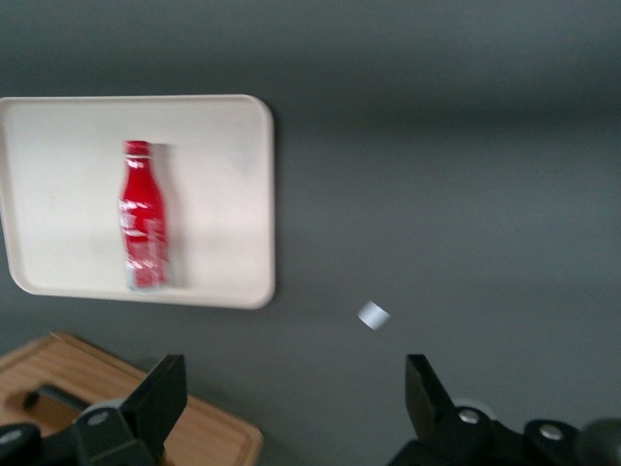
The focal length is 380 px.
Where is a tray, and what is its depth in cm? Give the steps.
Pixel: (234, 193)
Endpoints: (137, 97), (137, 300)
Apparent size = 300 − 97 = 203 px
True size ≈ 27.2 cm
Depth = focal length × true size / apparent size = 380 × 27.2 / 203 = 50.9 cm
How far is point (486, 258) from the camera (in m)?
0.468
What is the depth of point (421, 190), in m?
0.462
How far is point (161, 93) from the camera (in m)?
0.471
